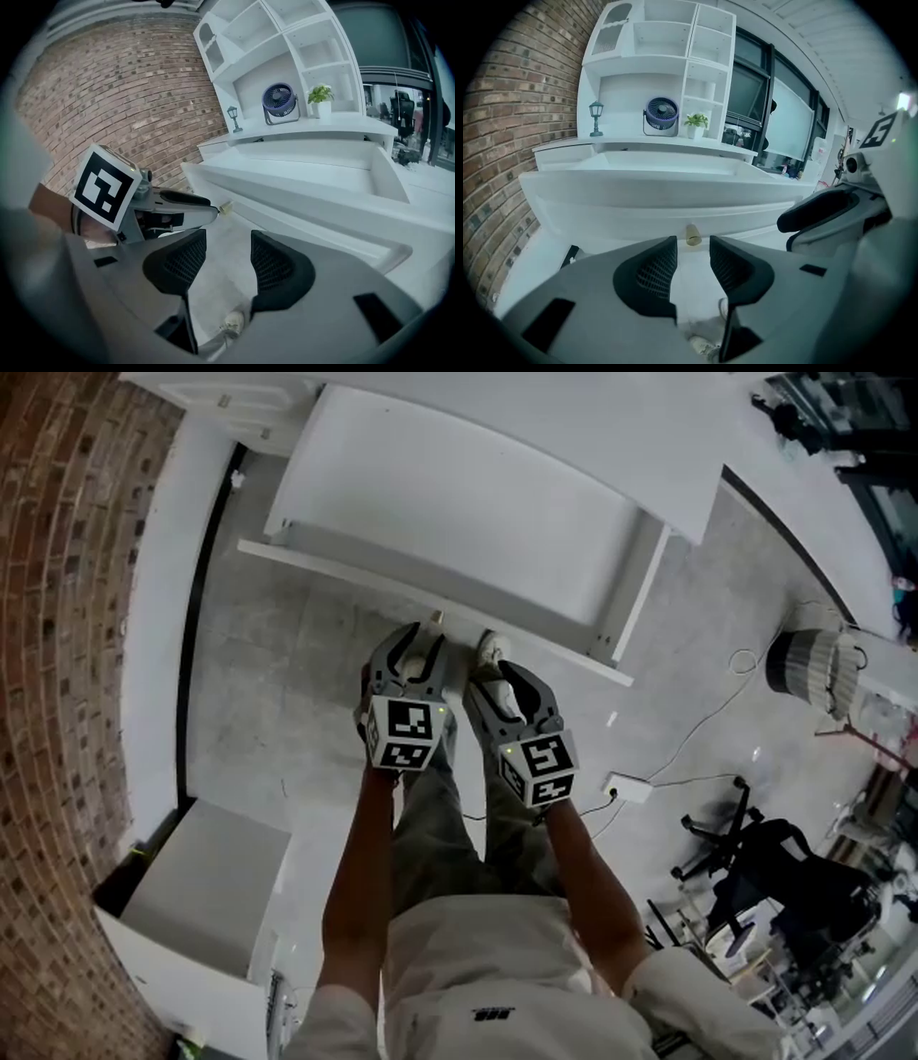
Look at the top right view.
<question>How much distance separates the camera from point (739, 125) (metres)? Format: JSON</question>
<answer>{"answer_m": 1.273}</answer>
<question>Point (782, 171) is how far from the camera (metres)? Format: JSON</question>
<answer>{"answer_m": 1.778}</answer>
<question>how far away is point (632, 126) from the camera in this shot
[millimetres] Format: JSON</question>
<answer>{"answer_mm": 799}</answer>
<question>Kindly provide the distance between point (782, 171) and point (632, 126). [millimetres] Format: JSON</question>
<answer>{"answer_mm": 2517}</answer>
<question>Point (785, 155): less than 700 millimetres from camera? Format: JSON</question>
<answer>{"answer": false}</answer>
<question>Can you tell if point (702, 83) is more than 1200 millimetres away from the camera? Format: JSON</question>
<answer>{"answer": false}</answer>
